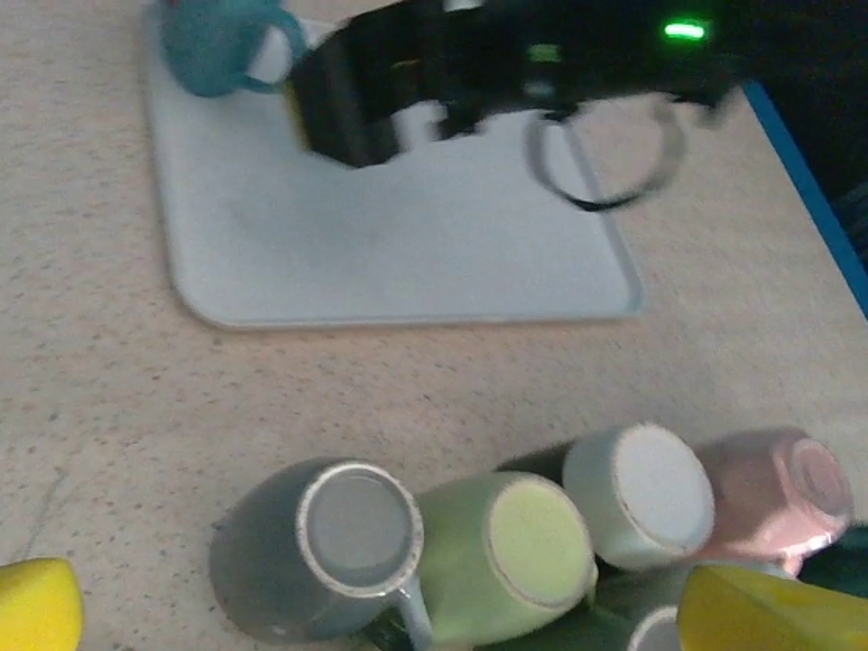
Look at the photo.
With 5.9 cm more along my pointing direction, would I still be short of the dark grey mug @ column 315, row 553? Yes.
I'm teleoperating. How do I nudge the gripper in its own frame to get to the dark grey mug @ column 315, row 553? 2.3 cm left; 8.7 cm down; 9.9 cm forward.
